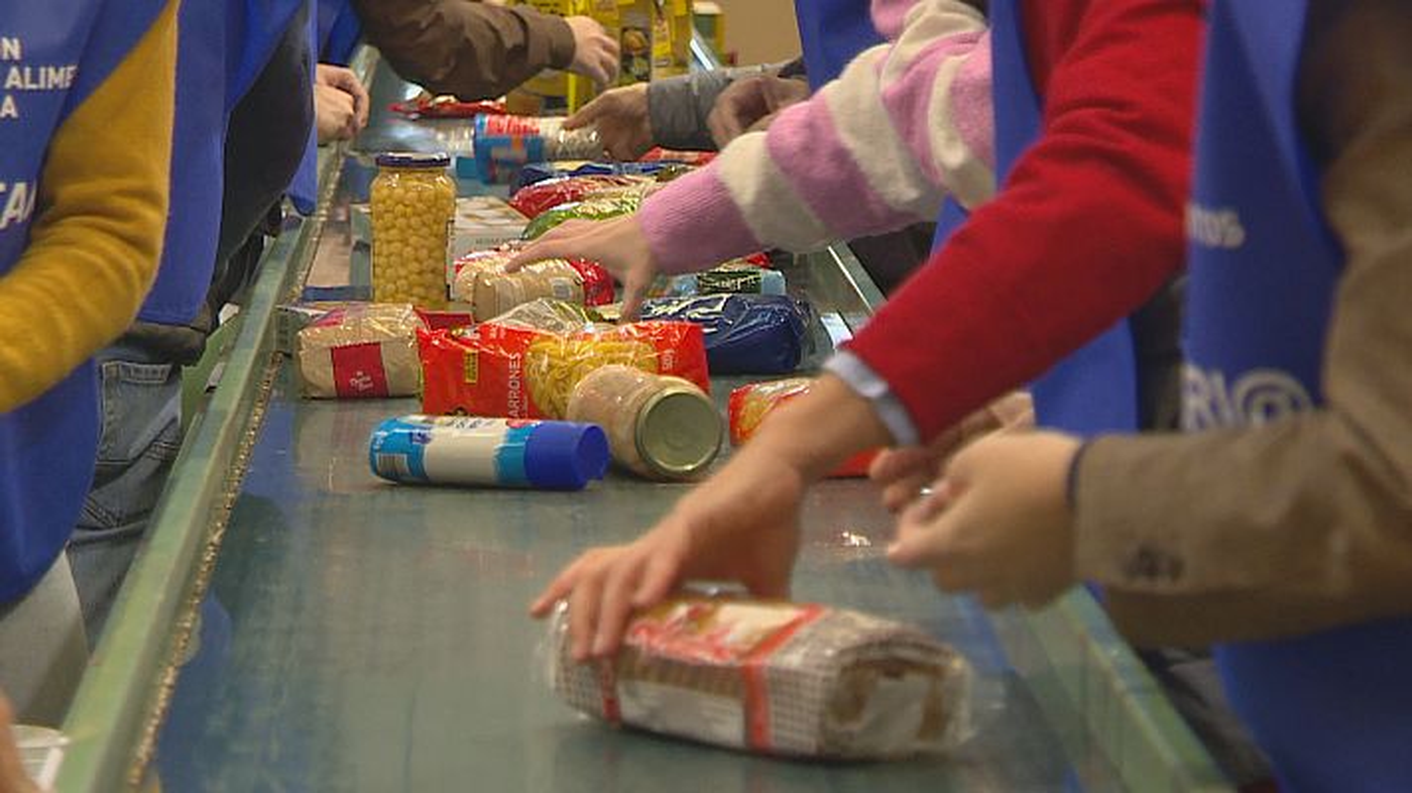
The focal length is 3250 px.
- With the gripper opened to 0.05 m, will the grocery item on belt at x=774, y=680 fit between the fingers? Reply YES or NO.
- NO
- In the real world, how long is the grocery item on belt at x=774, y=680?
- 0.24 m
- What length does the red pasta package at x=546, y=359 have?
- 0.22 m
